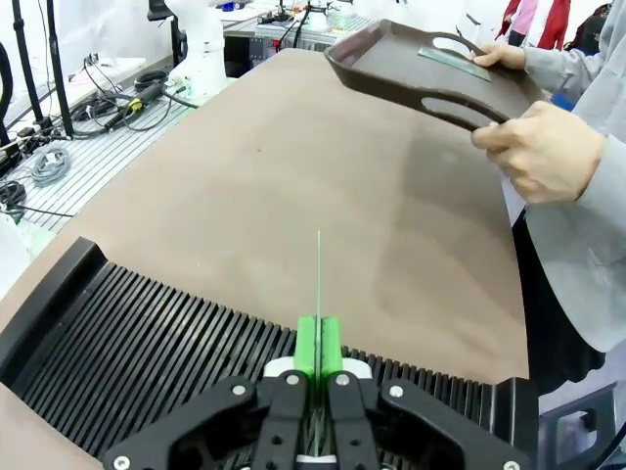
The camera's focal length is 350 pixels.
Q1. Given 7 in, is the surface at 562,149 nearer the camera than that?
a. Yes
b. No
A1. b

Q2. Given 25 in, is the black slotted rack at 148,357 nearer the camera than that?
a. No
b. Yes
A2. b

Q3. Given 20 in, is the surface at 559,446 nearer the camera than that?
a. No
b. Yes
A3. a

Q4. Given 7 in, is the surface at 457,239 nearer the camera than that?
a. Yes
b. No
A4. b

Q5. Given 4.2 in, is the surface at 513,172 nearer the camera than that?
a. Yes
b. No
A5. b

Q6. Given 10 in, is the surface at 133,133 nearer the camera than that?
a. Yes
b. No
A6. b

